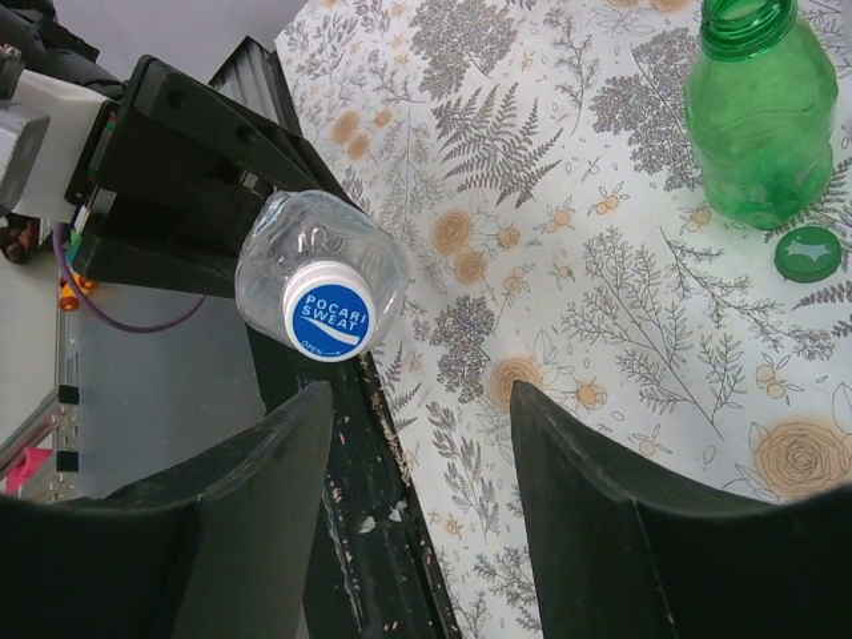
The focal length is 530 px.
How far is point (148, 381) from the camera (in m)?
0.68
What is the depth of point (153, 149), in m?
0.24
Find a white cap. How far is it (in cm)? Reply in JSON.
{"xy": [329, 306], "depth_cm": 16.6}
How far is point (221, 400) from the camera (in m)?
0.57
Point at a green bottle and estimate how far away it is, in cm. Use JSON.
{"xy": [762, 87], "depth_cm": 20.7}
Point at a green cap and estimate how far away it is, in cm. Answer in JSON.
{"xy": [808, 253], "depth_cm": 28.0}
